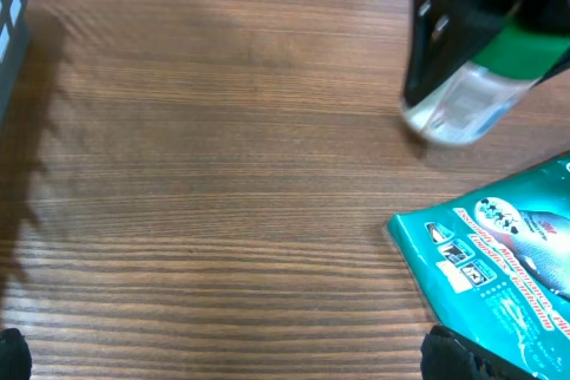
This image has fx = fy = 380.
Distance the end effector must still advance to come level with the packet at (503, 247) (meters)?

0.148 m

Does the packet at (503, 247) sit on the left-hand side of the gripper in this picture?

no

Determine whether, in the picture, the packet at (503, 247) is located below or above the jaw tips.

above

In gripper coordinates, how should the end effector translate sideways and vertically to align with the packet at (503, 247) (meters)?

right 0.184 m and down 0.060 m

